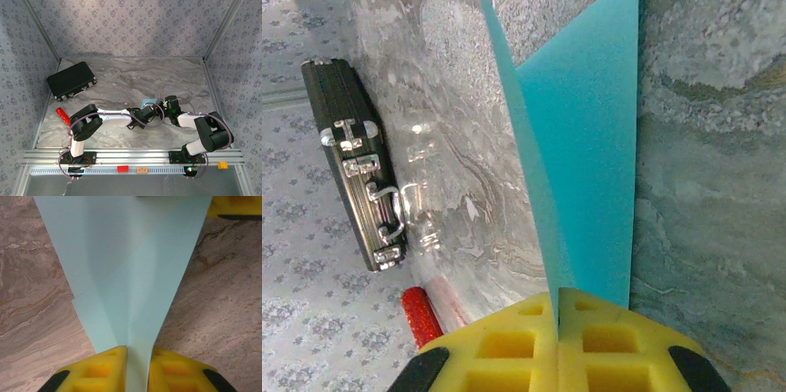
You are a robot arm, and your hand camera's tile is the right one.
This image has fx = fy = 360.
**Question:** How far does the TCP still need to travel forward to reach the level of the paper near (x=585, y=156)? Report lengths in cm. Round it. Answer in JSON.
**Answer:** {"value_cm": 3}

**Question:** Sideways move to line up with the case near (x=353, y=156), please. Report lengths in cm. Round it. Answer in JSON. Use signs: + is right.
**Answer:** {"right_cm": -25}

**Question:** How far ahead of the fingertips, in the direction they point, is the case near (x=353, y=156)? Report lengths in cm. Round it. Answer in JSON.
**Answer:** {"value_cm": 34}

